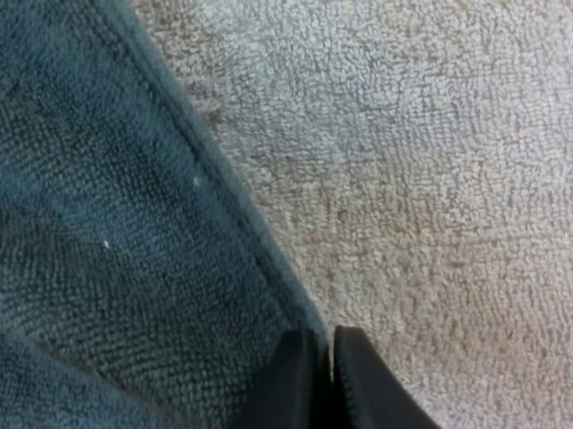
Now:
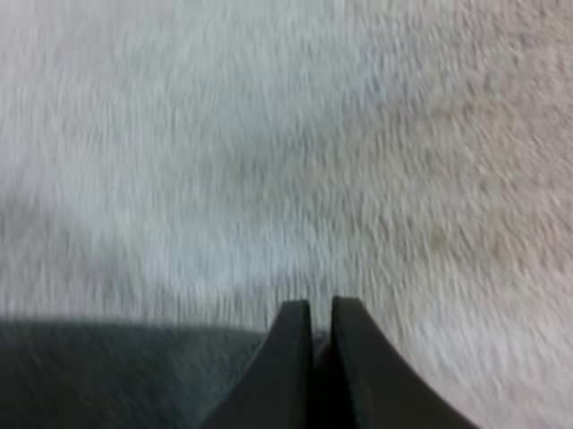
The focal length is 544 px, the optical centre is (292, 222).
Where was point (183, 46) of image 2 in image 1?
out of view
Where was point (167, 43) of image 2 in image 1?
out of view
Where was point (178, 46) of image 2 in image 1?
out of view
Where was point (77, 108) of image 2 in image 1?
out of view
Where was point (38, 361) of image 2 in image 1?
out of view
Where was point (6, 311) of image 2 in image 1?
out of view
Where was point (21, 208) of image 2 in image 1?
out of view
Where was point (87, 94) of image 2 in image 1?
out of view
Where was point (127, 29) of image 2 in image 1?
out of view
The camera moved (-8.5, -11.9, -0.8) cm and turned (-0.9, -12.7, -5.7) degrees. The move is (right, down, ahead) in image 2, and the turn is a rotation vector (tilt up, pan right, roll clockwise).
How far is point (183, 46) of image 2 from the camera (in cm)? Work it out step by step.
In image 1: out of view, so can't triangulate
Depth by eye ≈ 18.6 cm
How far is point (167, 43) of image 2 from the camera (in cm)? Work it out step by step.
In image 1: out of view, so can't triangulate
Depth by eye ≈ 18.7 cm
